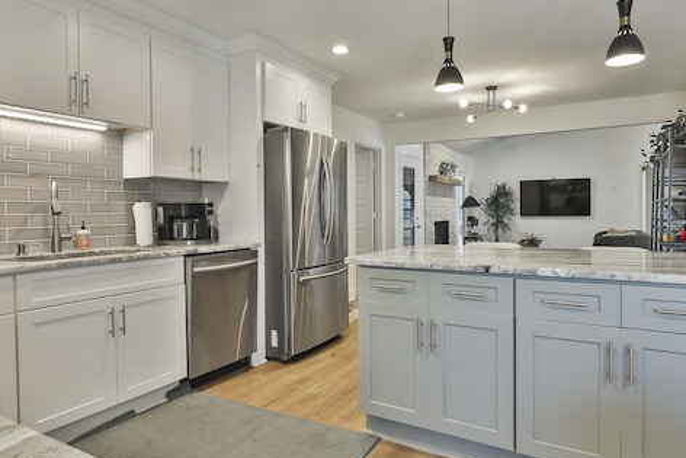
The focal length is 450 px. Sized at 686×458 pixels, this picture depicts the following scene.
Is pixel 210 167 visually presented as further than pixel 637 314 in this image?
Yes

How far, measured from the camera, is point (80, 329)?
7.61ft

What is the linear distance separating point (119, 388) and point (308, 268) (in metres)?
1.53

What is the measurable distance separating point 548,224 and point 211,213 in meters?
7.35

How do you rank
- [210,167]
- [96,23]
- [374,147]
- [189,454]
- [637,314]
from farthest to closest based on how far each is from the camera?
[374,147]
[210,167]
[96,23]
[189,454]
[637,314]

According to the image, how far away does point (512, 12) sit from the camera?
292cm

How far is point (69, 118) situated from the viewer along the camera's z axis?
261 cm

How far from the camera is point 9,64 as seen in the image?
89.0 inches

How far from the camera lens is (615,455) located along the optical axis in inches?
69.6

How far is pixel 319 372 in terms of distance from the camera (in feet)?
10.8

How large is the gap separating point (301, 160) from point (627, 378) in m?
2.50

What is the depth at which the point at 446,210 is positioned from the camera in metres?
8.85

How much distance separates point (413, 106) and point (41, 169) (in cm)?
404

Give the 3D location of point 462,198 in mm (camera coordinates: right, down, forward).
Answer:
(2573, -659, 9592)

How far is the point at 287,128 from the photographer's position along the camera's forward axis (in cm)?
335

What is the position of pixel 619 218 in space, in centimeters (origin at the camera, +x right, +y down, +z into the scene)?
(508, -19, 819)

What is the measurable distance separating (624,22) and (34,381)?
10.7 ft

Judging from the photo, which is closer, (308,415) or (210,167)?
(308,415)

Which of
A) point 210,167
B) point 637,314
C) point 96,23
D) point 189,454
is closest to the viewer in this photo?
point 637,314

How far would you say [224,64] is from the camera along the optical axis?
3465mm

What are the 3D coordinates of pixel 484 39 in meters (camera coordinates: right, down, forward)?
(1.09, -1.45, 3.40)

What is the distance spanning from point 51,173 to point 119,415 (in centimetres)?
148

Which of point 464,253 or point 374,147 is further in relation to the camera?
point 374,147
